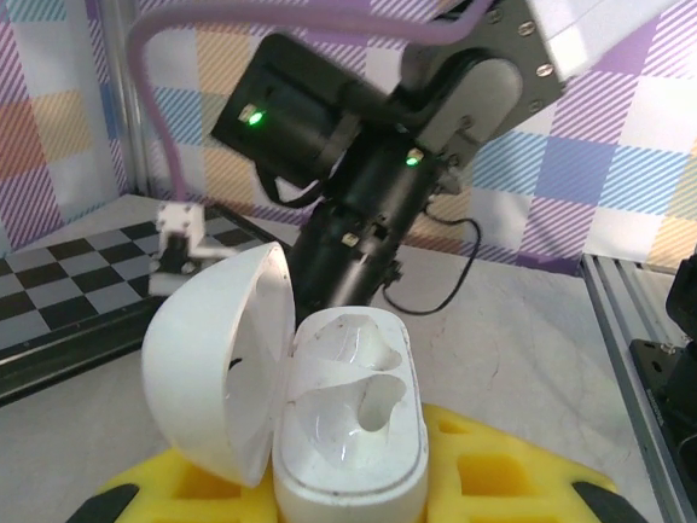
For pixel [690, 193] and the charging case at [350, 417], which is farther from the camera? Pixel [690, 193]
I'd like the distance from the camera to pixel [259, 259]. About 7.0 cm
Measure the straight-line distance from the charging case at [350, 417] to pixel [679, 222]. About 73.9 cm
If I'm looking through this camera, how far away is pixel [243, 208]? About 81.9 cm
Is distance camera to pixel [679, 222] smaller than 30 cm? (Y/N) N
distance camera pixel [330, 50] About 66.2 cm
